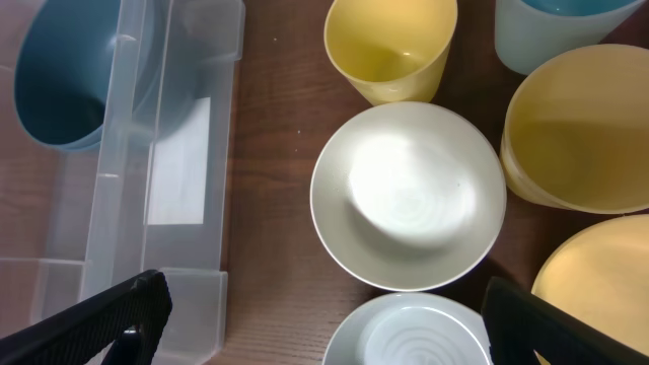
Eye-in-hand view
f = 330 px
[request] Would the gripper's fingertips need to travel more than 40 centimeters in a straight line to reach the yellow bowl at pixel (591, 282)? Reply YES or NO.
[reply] NO
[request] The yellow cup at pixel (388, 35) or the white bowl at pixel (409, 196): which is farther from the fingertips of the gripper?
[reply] the yellow cup
